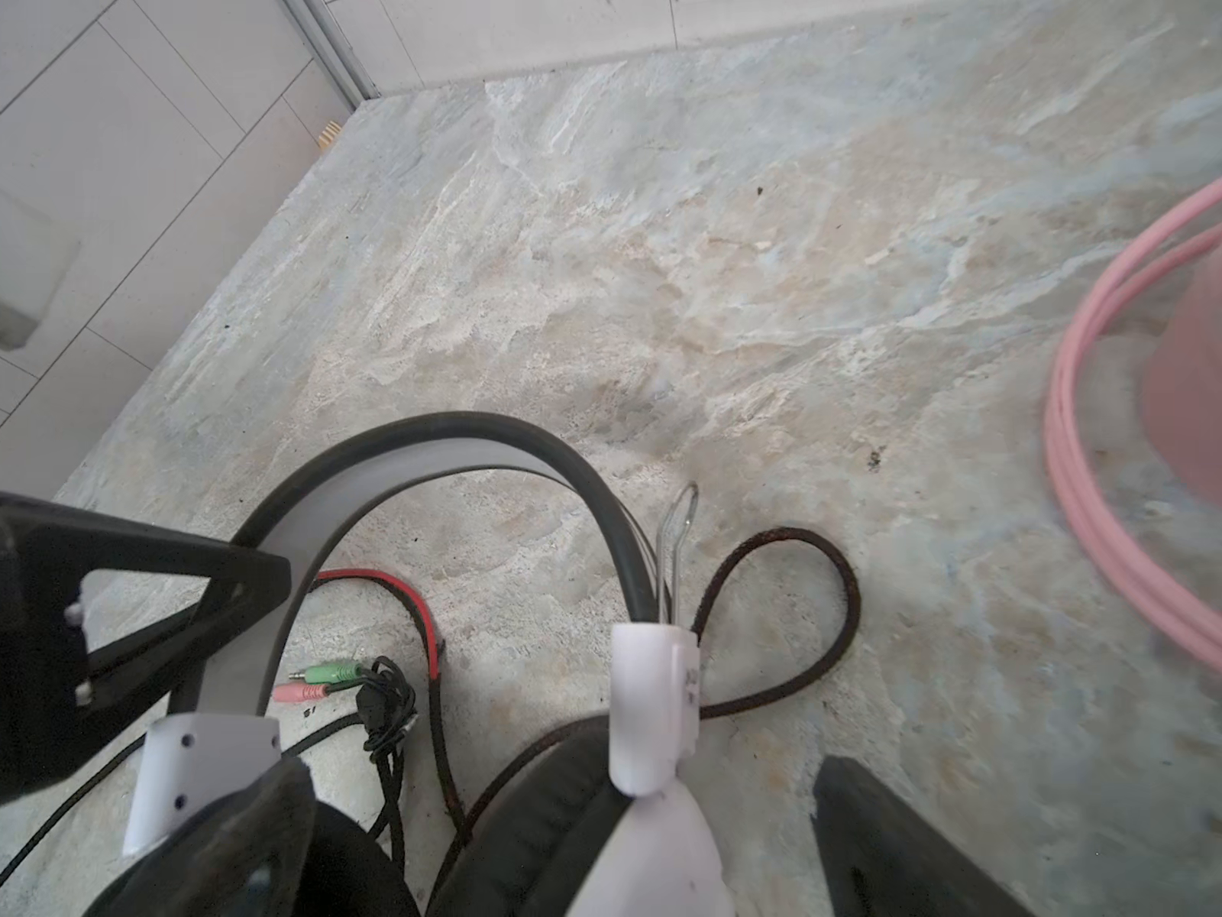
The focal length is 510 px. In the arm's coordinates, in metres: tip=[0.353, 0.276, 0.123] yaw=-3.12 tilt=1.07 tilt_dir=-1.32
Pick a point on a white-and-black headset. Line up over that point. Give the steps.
White-and-black headset: at (648, 698)
Spot straight below the gripper: (560, 789)
Offset right in the picture ≈ 0.016 m
Offset up in the picture ≈ 0.016 m
Picture right, in the arm's axes = (cos(yaw), sin(yaw)) = (cos(-3.12), sin(-3.12)) = (-1.000, -0.022)
Picture up, in the arm's axes = (-sin(yaw), cos(yaw)) = (0.022, -1.000)
Move = offset right × picture right + offset up × picture up = 0.016 × (-1.000, -0.022) + 0.016 × (0.022, -1.000) = (-0.016, -0.016) m
Goal = tip + move = (0.353, 0.276) + (-0.016, -0.016) = (0.337, 0.260) m
Length of the move = √((-0.016)² + (-0.016)²) = 0.023 m
Lined up already (within 0.02 m)? 0.023 ≥ 0.02, so no
